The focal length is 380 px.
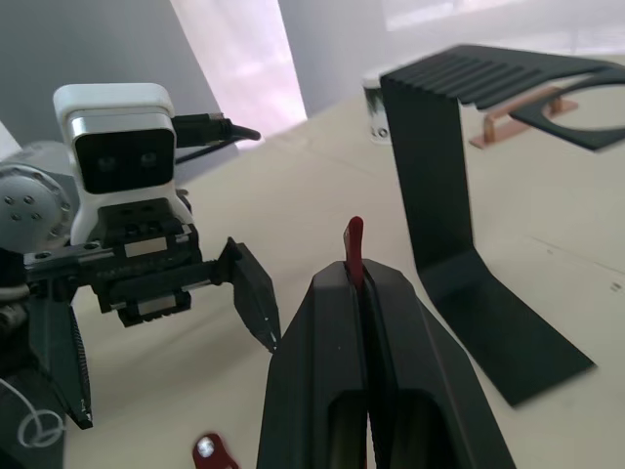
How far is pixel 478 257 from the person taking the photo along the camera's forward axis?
0.293 meters

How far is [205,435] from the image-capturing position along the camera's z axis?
240mm

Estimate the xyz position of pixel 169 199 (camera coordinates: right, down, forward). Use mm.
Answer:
(-71, -17, 195)

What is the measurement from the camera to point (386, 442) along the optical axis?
0.066 metres

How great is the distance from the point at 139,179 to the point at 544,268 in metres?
0.267

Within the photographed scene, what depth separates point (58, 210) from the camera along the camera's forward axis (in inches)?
8.43

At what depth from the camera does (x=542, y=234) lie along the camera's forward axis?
0.299 m

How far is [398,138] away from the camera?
0.201m

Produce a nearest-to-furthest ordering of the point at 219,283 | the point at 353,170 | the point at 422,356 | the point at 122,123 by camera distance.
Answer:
the point at 422,356 < the point at 122,123 < the point at 219,283 < the point at 353,170

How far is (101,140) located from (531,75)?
0.537ft

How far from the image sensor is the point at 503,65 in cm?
14.6

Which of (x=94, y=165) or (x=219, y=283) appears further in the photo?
(x=219, y=283)

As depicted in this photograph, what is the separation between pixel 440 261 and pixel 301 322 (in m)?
0.226

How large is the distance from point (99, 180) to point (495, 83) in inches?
6.51

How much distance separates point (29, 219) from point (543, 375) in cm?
29.6

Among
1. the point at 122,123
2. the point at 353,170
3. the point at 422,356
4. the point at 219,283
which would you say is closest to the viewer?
the point at 422,356

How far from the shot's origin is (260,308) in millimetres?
178

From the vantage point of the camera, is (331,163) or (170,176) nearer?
(170,176)

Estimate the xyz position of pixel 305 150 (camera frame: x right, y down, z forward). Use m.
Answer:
(-0.010, -0.131, 0.619)

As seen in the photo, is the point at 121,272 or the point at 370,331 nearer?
the point at 370,331

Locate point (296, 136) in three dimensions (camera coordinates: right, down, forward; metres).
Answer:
(-0.027, -0.172, 0.692)

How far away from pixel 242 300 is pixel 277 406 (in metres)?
0.142

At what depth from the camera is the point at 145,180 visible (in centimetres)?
18.0
